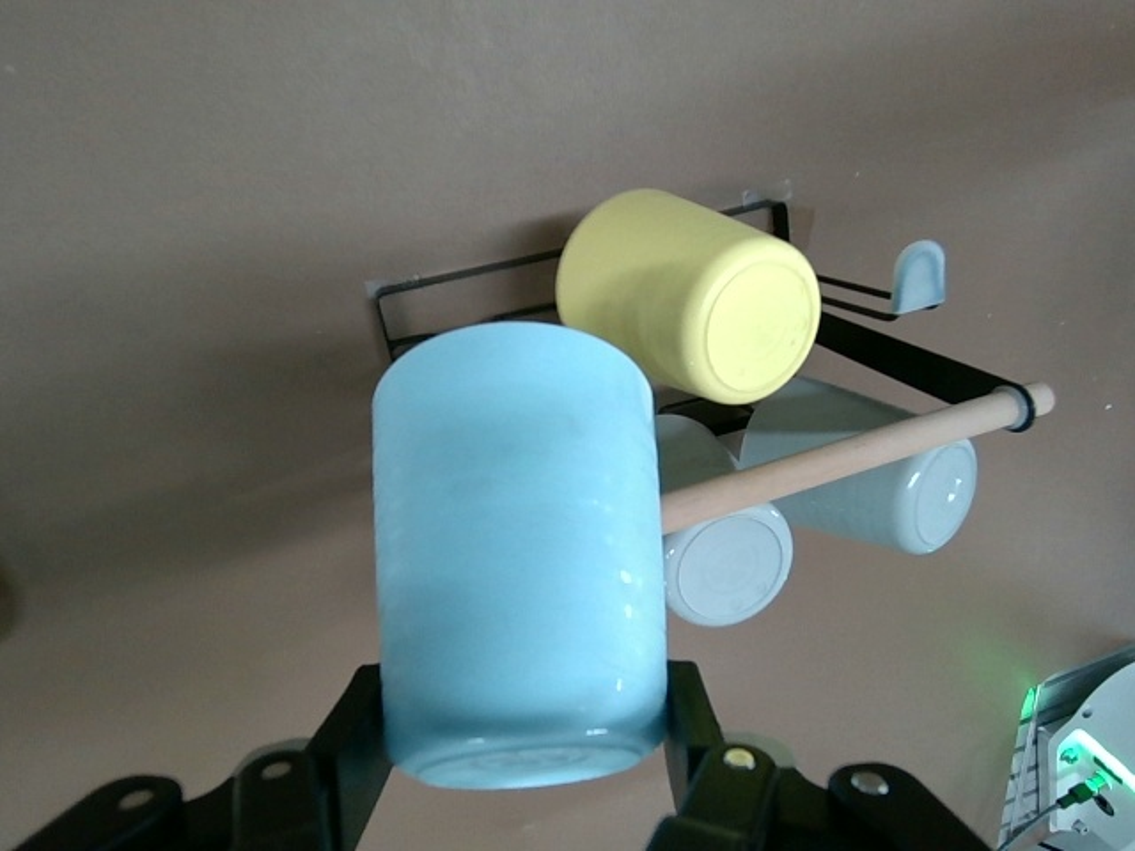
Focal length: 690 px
<question>Which direction, left or right, is a sideways-moving arm going if it passes over the yellow cup at column 703, row 296 before the light blue cup at column 518, row 523?</question>
<answer>Left</answer>
<question>If a robot misplaced the light blue cup at column 518, row 523 onto the yellow cup at column 703, row 296's location, which direction in the image fixes it, right or left?</question>
<answer>Left</answer>
<question>Scrolling through this picture from its lower end, which of the yellow cup at column 703, row 296 or the light blue cup at column 518, row 523 do you come across first?</question>
<answer>The light blue cup</answer>
<question>With only the camera's flash as light, would the yellow cup at column 703, row 296 receive more flash light than the light blue cup at column 518, row 523?</question>
<answer>No</answer>
